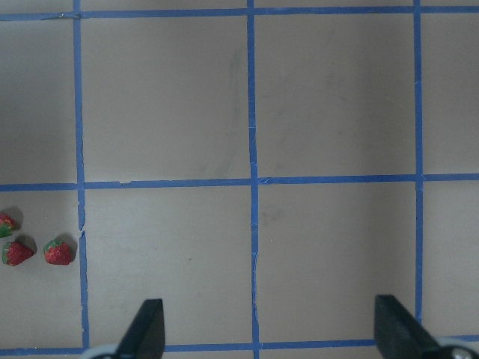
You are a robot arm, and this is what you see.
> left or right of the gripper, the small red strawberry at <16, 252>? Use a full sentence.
To center on the small red strawberry at <16, 252>, the arm must translate left.
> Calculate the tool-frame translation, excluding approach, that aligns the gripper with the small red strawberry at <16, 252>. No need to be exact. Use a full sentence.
To center the small red strawberry at <16, 252> on the tool axis, the gripper moves 32 centimeters left and 7 centimeters down.
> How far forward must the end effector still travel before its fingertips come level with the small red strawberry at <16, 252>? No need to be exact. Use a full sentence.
The approach-axis offset between the TCP and the small red strawberry at <16, 252> is 30 centimeters.
